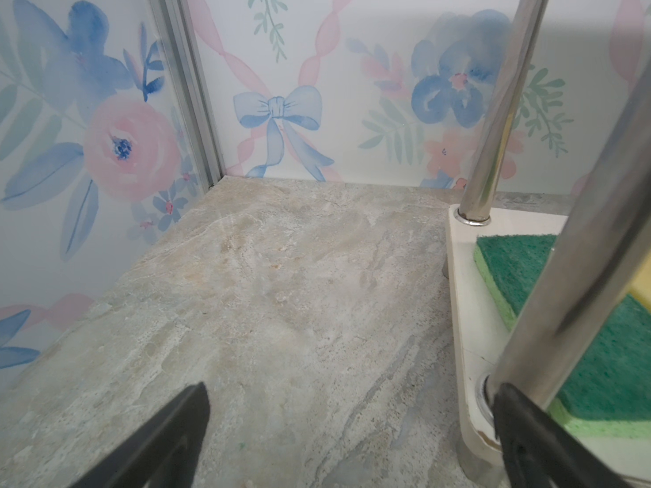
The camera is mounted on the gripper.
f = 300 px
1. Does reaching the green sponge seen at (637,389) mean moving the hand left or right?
Should be right.
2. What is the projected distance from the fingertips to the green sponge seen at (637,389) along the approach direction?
Roughly 2.1 cm ahead of the tips.
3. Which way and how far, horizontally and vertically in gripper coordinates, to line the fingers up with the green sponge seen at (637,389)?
Shift 12.2 cm to the right and 2.4 cm down.
